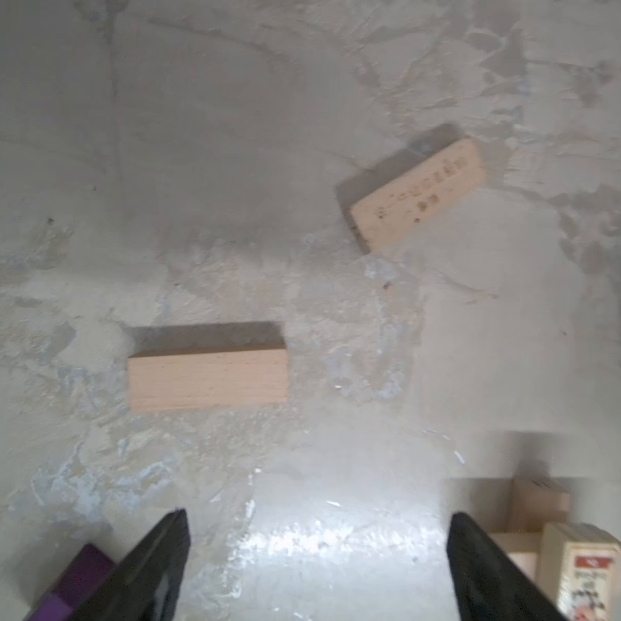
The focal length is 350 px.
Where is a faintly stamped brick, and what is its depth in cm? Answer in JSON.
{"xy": [417, 194], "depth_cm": 17.9}
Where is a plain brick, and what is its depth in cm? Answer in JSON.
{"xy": [207, 376], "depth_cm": 16.9}
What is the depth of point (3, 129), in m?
0.168
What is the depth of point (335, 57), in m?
0.187
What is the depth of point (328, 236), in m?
0.189
